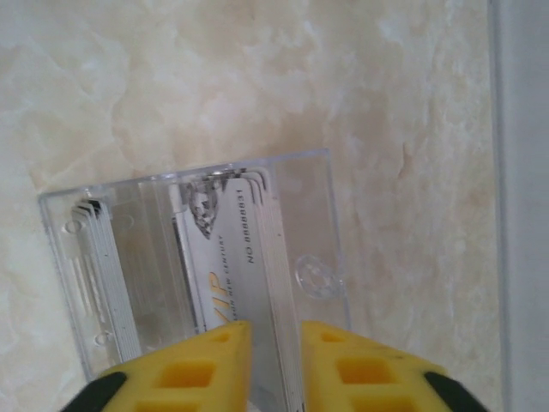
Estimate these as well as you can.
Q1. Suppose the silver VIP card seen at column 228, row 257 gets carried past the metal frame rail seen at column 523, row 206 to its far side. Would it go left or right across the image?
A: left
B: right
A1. B

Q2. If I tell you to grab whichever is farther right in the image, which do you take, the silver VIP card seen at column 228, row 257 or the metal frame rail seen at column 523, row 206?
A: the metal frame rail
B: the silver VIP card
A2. A

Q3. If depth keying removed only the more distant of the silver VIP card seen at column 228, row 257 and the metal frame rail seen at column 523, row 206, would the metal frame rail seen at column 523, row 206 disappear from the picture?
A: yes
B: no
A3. A

